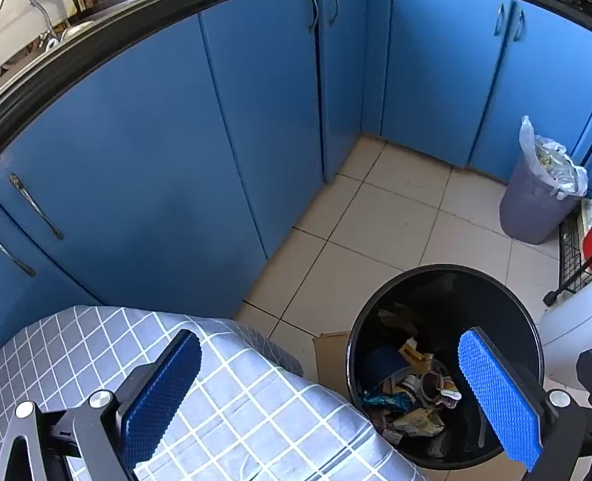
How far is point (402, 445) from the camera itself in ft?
1.230

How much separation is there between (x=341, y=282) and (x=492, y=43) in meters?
0.869

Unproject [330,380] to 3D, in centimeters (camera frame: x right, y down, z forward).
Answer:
(5.3, 22.9, 48.0)

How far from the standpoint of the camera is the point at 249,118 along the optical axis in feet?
1.942

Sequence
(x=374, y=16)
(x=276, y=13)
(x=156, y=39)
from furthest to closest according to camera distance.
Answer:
(x=374, y=16) → (x=276, y=13) → (x=156, y=39)

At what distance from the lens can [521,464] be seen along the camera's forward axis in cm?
50.7

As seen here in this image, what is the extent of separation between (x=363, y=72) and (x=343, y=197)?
462 millimetres

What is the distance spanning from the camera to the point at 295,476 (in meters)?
0.161

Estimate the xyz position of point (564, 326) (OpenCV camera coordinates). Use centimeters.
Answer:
(69.2, 22.4, 58.0)

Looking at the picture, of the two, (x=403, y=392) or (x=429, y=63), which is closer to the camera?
(x=403, y=392)

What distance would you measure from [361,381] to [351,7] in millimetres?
921

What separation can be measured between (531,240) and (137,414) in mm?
1178

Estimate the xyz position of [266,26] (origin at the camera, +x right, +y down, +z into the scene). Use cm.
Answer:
(-6.7, -40.4, 49.9)

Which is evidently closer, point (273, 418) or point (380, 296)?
point (273, 418)

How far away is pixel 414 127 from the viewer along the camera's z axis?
42.59 inches

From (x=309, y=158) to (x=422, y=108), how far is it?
0.480 metres

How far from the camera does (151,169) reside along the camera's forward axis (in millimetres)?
427

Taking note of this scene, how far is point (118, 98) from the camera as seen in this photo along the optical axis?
325 mm

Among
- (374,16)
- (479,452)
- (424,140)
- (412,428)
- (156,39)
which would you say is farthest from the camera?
(424,140)

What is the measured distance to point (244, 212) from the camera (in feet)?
2.325

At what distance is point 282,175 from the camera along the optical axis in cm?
80.7

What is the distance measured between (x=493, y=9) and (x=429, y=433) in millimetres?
1040
